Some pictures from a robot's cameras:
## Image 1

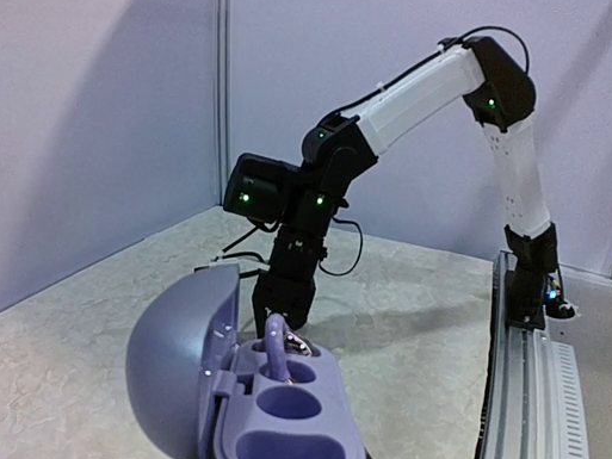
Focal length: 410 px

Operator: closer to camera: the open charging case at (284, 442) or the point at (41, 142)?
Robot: The open charging case at (284, 442)
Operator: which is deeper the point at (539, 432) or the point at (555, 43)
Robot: The point at (555, 43)
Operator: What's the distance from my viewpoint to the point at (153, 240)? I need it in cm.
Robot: 83.3 centimetres
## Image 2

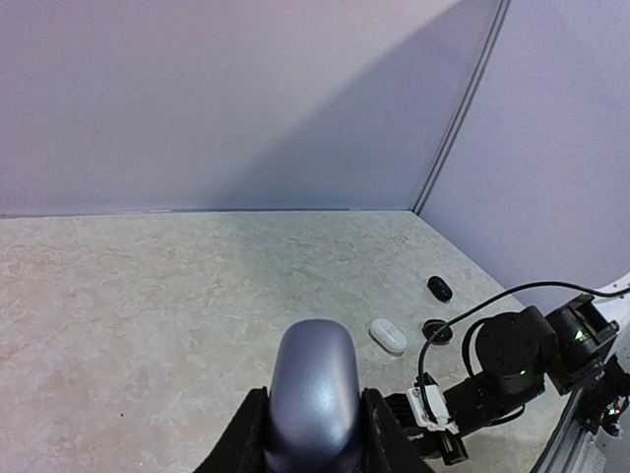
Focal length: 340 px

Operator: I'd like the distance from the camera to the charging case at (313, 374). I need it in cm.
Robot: 8.5 centimetres
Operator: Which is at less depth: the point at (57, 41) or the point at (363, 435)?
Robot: The point at (363, 435)
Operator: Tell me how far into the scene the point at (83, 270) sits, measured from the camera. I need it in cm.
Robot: 40.7 centimetres
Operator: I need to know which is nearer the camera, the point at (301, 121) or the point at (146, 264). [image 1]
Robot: The point at (146, 264)
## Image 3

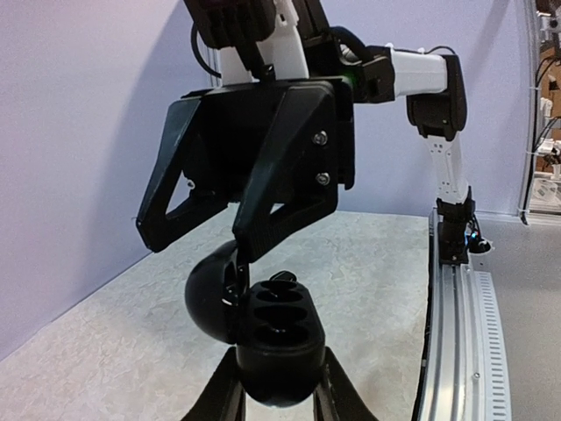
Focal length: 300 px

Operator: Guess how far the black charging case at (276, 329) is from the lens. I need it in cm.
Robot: 7.5 centimetres
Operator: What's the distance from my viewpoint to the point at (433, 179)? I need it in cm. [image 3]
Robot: 80.8 centimetres
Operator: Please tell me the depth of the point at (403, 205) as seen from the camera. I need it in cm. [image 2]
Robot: 105.6 centimetres
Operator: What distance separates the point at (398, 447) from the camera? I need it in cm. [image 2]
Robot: 6.3 centimetres
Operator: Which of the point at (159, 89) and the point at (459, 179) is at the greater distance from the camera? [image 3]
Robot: The point at (159, 89)
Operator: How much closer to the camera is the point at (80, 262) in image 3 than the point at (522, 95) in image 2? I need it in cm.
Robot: 17.2 centimetres
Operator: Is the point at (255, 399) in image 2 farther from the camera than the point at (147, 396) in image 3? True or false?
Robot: False
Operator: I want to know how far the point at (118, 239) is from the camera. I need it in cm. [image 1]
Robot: 79.1 centimetres
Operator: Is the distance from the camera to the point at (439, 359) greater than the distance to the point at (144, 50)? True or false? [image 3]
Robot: False
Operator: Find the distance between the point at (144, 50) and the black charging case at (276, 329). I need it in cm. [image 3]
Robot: 88.6 centimetres
